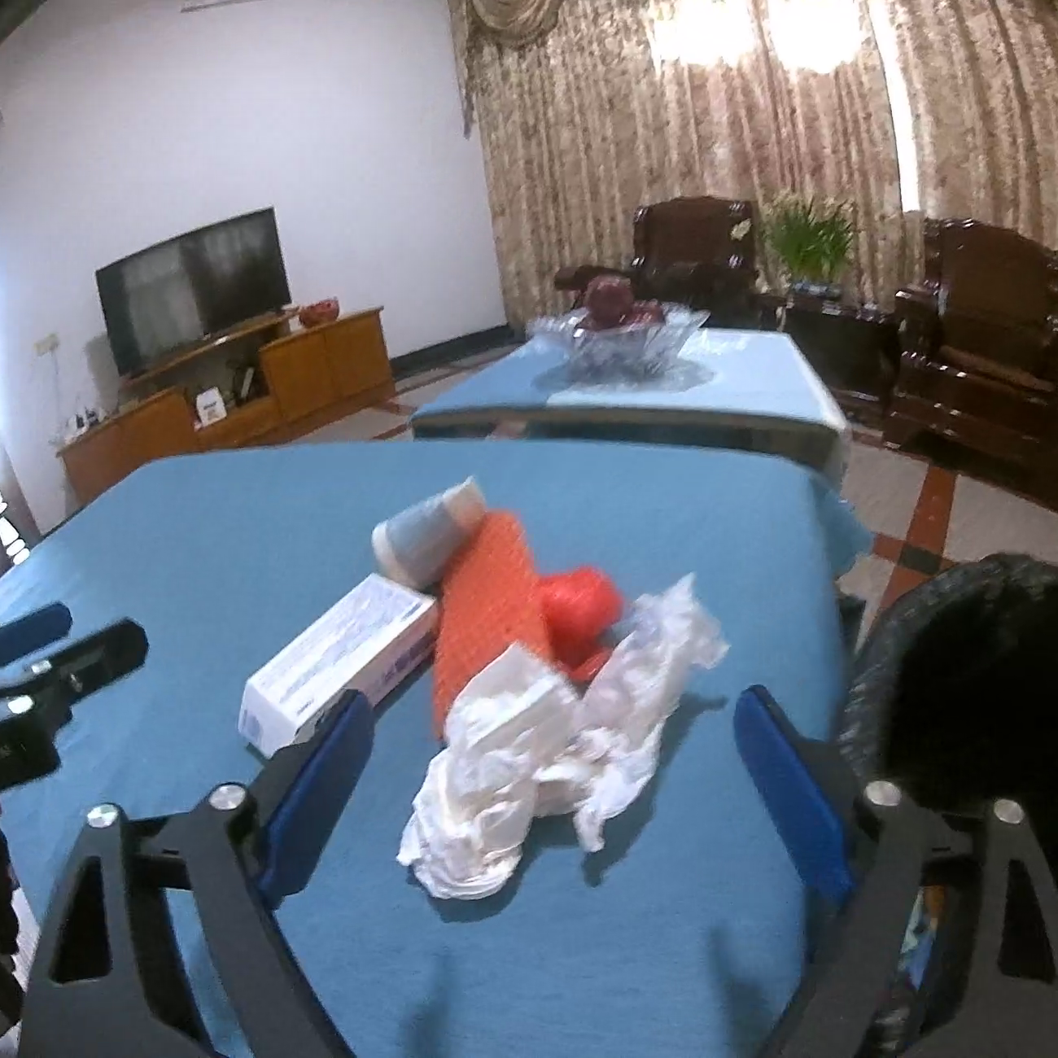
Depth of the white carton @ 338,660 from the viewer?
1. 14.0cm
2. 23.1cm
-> 2
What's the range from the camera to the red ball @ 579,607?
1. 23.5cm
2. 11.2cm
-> 1
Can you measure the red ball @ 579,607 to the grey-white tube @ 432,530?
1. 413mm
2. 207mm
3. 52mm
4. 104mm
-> 4
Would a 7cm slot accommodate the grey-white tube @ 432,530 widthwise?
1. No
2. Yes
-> 2
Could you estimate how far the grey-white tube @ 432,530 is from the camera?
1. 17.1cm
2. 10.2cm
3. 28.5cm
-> 3
